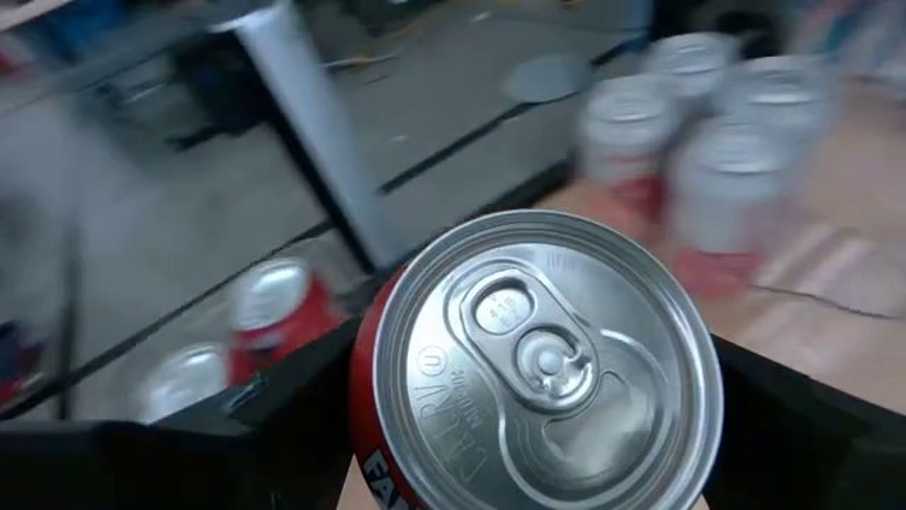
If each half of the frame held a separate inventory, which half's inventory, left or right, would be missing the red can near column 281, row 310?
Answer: Right
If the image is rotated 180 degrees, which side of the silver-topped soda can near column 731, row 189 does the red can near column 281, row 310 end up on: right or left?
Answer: Right
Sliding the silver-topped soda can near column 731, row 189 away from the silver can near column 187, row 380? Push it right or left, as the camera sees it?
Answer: Right
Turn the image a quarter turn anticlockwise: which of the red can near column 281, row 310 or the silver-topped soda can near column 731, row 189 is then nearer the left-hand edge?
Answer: The silver-topped soda can
